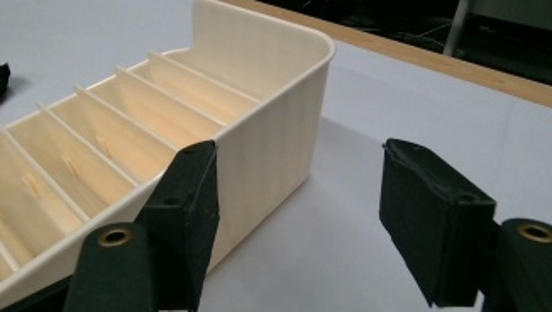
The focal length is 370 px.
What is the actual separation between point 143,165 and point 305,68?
114 millimetres

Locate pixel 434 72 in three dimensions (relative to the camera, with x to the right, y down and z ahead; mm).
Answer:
(152, -81, 353)

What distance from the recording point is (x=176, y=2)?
19.02 inches

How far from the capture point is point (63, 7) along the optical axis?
1.553 feet

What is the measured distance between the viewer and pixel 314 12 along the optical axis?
182.4 cm

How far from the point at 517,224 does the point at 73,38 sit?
0.461m

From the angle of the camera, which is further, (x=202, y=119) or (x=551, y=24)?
(x=551, y=24)

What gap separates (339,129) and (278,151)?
0.377ft

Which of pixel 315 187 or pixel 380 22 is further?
pixel 380 22

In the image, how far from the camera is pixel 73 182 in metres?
0.237

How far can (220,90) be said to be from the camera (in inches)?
8.72

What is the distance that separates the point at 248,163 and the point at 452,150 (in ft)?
0.592

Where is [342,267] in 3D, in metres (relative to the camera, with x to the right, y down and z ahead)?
(0.037, 0.061, 0.205)

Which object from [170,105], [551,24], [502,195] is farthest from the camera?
[551,24]

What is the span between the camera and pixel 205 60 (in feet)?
0.871

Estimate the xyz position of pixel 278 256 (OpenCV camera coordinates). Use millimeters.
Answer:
(1, 56, 209)

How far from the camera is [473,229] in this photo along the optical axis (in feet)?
0.230

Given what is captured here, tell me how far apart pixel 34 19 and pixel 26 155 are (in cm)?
36.1

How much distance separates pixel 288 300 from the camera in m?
0.191

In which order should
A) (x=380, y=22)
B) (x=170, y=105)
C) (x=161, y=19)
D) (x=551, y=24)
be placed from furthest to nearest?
(x=380, y=22), (x=551, y=24), (x=161, y=19), (x=170, y=105)

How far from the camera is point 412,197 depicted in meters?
0.083

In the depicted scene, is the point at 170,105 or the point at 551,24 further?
the point at 551,24

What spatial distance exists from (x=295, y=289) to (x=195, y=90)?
135 millimetres
